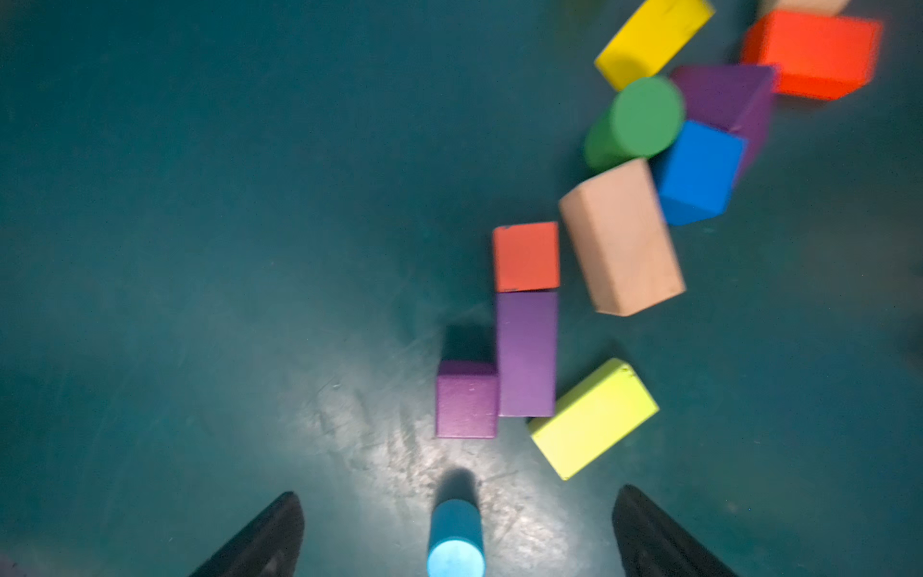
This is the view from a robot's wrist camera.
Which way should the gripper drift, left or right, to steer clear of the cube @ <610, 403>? left
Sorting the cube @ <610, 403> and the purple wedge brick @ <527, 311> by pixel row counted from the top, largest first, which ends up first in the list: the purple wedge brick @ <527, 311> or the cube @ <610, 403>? the cube
